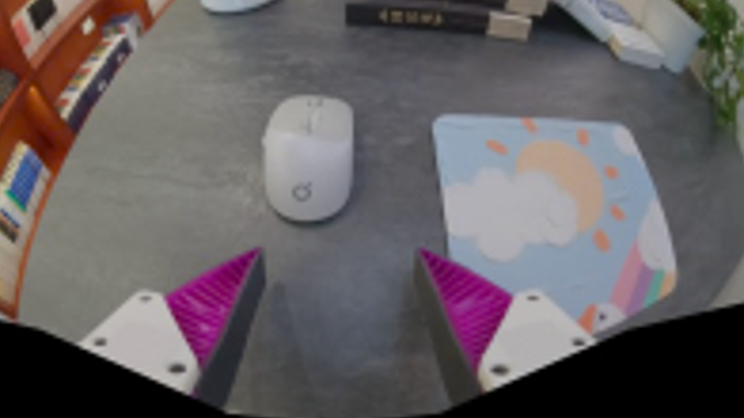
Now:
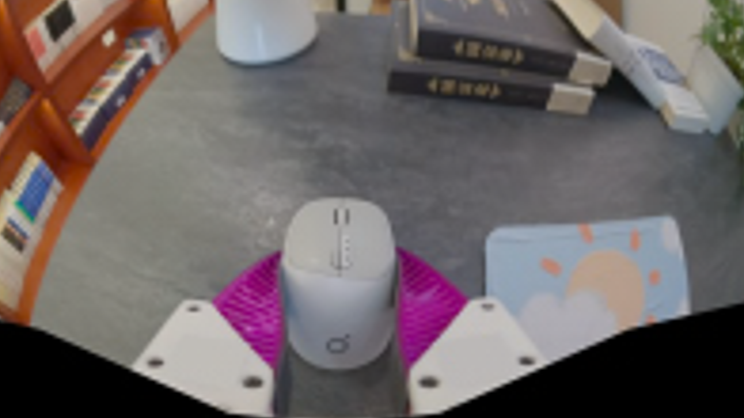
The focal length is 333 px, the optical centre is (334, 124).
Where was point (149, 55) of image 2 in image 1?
[127, 39]
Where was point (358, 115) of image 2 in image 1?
[322, 42]
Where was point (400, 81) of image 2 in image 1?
[355, 13]
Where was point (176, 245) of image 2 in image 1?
[171, 146]
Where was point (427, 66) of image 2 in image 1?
[377, 0]
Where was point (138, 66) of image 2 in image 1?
[117, 51]
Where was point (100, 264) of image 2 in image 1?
[102, 175]
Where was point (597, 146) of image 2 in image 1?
[539, 63]
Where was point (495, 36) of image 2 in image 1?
out of view
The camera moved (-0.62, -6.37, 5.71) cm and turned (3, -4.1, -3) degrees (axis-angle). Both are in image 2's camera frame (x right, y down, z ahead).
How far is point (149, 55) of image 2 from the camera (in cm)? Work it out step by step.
Match in image 1: (127, 39)
Lens distortion: too large to triangulate
Depth by eye ≈ 156.4 cm
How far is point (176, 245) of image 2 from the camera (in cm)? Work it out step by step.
Match in image 1: (171, 146)
Lens distortion: too large to triangulate
Depth by eye ≈ 21.7 cm
